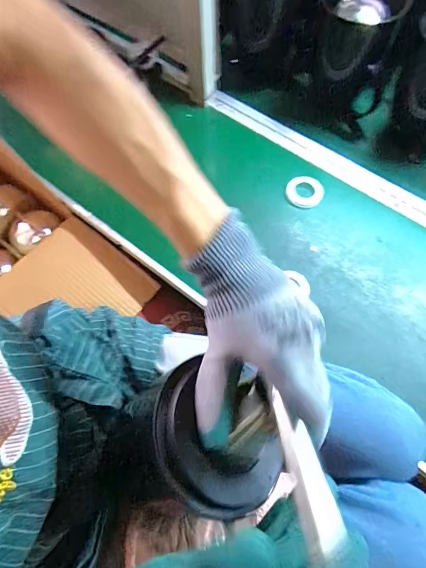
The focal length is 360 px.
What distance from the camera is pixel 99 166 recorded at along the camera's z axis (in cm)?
26.8

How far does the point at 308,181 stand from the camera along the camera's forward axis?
0.62 metres

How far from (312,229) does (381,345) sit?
210 millimetres

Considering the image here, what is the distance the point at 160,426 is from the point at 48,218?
21.46 inches

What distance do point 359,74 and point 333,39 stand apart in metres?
0.07

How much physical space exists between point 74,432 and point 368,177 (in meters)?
0.59

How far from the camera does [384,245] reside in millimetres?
586

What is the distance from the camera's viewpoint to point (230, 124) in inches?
25.84

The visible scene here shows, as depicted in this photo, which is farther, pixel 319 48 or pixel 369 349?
pixel 319 48

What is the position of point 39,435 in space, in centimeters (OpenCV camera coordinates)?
(-13.3, 11.6, 27.4)

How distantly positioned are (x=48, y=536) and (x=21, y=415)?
0.17 m

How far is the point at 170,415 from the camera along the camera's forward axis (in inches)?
11.09

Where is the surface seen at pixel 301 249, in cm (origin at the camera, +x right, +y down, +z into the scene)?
(14.1, -5.5, 57.0)

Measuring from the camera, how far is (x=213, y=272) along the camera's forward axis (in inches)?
10.35

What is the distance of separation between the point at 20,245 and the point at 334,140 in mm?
633

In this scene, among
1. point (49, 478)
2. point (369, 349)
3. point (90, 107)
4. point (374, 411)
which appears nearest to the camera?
point (90, 107)

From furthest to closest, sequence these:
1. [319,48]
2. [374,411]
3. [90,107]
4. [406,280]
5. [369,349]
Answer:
1. [319,48]
2. [406,280]
3. [369,349]
4. [374,411]
5. [90,107]

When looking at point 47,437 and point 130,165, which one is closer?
point 130,165

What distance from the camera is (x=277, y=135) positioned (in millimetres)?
668

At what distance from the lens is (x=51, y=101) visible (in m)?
0.24

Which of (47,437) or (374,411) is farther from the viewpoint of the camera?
(374,411)

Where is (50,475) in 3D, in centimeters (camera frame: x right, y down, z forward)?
(-13.1, 15.3, 28.6)

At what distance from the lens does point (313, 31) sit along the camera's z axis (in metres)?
0.63
